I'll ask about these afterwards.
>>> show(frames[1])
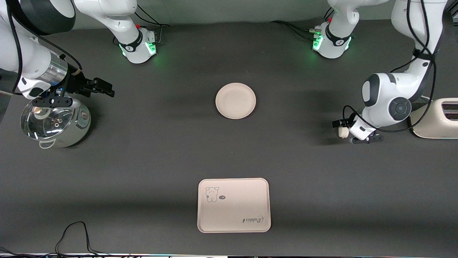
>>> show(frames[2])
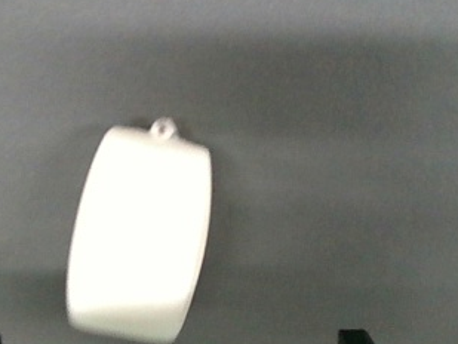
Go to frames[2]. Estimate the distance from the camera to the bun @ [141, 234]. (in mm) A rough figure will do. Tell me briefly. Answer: The camera is separated from the bun @ [141, 234] by 154 mm.
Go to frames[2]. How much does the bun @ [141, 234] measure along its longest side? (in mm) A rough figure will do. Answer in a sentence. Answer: The object referred to as the bun @ [141, 234] is roughly 65 mm long.
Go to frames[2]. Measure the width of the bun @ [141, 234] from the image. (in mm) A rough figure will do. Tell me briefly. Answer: Edge to edge, the bun @ [141, 234] spans 36 mm.
